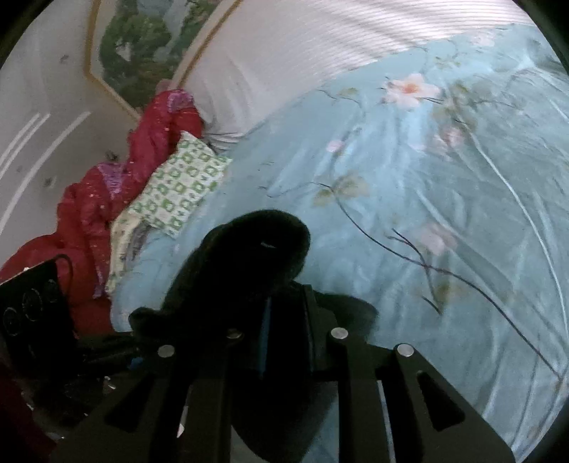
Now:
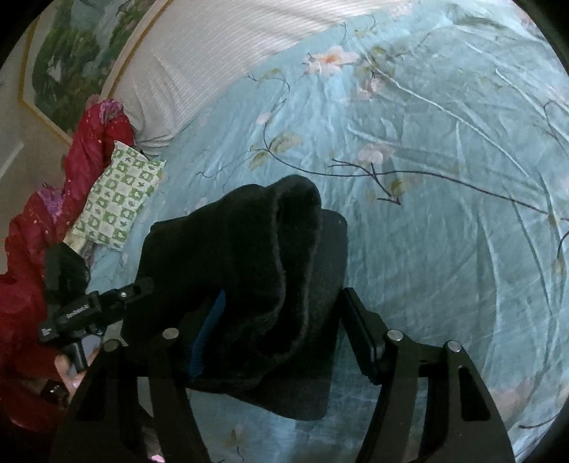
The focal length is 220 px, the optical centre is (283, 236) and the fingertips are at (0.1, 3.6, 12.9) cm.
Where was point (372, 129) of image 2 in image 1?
[441, 203]
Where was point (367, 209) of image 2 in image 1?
[409, 304]
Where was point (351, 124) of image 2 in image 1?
[421, 186]
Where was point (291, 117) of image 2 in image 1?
[362, 154]
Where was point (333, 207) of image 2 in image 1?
[380, 287]
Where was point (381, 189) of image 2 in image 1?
[429, 288]
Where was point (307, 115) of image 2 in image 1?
[379, 158]
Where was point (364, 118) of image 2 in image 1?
[435, 182]
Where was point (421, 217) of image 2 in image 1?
[453, 337]
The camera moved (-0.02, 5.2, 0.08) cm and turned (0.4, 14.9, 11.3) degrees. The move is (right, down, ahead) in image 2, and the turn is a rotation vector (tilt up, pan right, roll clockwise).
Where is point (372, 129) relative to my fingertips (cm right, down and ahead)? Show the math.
In image 1: (441, 203)
Lens distortion: too large to triangulate
Depth by eye ≈ 17.6 cm
Right of the camera ≈ 8.4 cm
Down from the camera ≈ -10.0 cm
From the fingertips = (right, down, depth) − fingertips = (8.4, -10.0, 17.6) − (0.1, 3.6, 12.9) = (8.3, -13.6, 4.7) cm
If I closed now, would that point be between the fingertips? no
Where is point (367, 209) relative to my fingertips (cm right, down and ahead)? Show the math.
In image 1: (409, 304)
Lens distortion: too large to triangulate
Depth by eye ≈ 14.2 cm
Right of the camera ≈ 5.8 cm
Down from the camera ≈ -1.9 cm
From the fingertips = (right, down, depth) − fingertips = (5.8, -1.9, 14.2) − (0.1, 3.6, 12.9) = (5.7, -5.5, 1.3) cm
If I closed now, would that point be between the fingertips? no
